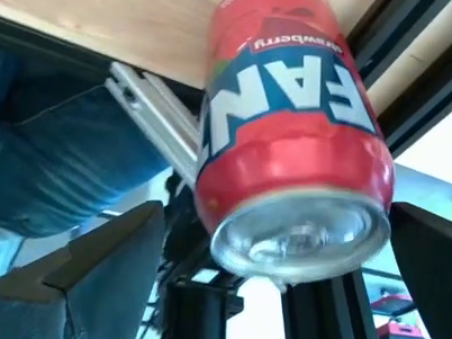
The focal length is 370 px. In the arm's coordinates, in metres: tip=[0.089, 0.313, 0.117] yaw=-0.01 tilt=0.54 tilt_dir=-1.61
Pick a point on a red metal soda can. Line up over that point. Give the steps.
Red metal soda can: at (295, 181)
Spot straight below the gripper: (277, 218)
Error right in the picture ~ 0.004 m
Error up in the picture ~ 0.016 m
Picture right, in the arm's axes = (cos(yaw), sin(yaw)) = (cos(-0.01), sin(-0.01)) = (1.000, -0.010)
Picture up, in the arm's axes = (-sin(yaw), cos(yaw)) = (0.010, 1.000)
Move = error right * picture right + error up * picture up = 0.004 * (1.000, -0.010) + 0.016 * (0.010, 1.000) = (0.004, 0.016) m
Goal = tip + move = (0.089, 0.313) + (0.004, 0.016) = (0.093, 0.329) m
Distance to move = sqrt(0.004**2 + 0.016**2) = 0.016 m
Lined up already (within 0.02 m)? 0.016 < 0.02, so yes
